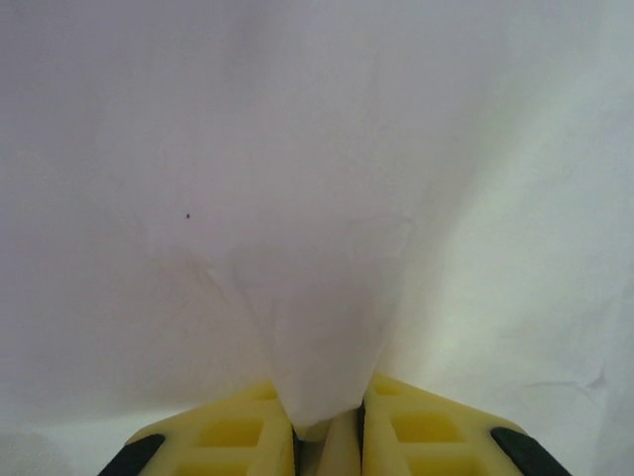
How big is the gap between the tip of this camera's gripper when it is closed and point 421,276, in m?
0.04

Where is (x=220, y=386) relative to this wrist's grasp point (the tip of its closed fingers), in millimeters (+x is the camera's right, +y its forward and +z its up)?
(-28, 9, -3)

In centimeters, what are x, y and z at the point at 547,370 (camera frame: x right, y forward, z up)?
(5.8, 9.8, -3.4)

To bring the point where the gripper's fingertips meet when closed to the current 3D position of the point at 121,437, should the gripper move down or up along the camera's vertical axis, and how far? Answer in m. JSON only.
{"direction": "down", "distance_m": 0.019}

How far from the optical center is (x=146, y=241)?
96 mm

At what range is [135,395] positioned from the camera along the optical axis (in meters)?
0.10

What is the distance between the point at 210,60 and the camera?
0.290ft

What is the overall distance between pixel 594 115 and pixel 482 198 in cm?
3.0

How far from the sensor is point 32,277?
100mm

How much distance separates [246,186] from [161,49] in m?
0.04

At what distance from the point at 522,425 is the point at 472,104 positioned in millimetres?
84

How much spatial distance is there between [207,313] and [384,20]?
8.3 centimetres

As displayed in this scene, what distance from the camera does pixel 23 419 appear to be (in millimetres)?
107

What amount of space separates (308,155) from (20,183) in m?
0.07

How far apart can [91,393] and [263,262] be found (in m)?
0.06

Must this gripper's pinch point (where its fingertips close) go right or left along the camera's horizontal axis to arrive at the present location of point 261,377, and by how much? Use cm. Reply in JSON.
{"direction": "left", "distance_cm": 1.8}

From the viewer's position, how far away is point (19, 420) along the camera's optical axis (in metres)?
0.11

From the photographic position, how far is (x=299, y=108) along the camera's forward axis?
89 millimetres

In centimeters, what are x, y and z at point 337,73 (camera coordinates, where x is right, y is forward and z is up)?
(0.4, 8.7, 3.7)

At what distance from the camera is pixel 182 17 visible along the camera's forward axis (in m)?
0.09

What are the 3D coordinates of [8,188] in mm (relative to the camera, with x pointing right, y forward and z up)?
(-79, 96, 13)

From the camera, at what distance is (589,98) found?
85 millimetres
